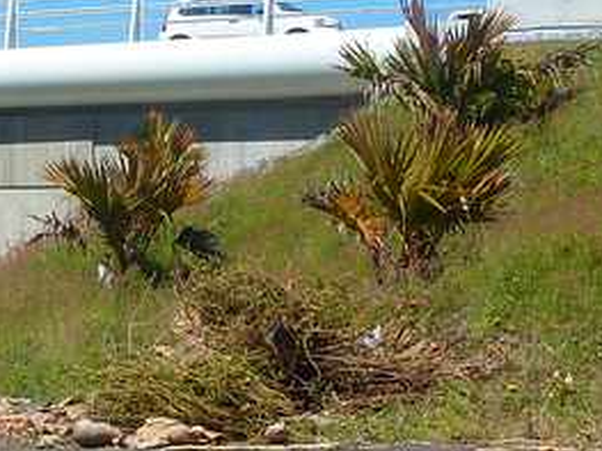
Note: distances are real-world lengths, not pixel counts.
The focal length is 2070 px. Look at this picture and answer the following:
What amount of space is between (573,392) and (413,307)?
1961 millimetres

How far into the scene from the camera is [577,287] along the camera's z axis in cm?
1531

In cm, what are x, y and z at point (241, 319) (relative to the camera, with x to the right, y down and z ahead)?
(-41, 64, 1428)

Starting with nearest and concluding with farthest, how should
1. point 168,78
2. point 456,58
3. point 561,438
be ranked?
1. point 561,438
2. point 456,58
3. point 168,78

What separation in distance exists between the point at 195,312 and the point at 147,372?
901mm

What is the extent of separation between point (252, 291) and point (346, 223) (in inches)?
101

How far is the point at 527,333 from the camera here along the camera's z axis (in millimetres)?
14856

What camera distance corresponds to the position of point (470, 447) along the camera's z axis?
12679 mm

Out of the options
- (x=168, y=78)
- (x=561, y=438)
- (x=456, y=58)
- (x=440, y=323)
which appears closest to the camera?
(x=561, y=438)

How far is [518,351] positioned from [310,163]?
24.4 feet

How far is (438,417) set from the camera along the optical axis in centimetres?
1354

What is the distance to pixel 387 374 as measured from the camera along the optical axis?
1416cm

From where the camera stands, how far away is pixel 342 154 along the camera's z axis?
70.6 ft

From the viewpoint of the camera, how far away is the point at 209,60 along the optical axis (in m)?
22.6

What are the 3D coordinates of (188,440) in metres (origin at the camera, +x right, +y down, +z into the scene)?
(-0.71, 1.36, 13.18)

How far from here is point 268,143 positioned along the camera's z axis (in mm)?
23360

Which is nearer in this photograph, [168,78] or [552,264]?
[552,264]

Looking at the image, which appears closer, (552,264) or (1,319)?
(552,264)

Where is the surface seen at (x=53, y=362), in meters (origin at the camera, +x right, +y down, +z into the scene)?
(-1.96, 1.10, 16.45)

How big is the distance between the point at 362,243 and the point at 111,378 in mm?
3624

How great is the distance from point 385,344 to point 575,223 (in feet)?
9.48

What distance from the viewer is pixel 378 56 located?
2133 centimetres

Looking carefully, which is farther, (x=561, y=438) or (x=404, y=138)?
(x=404, y=138)
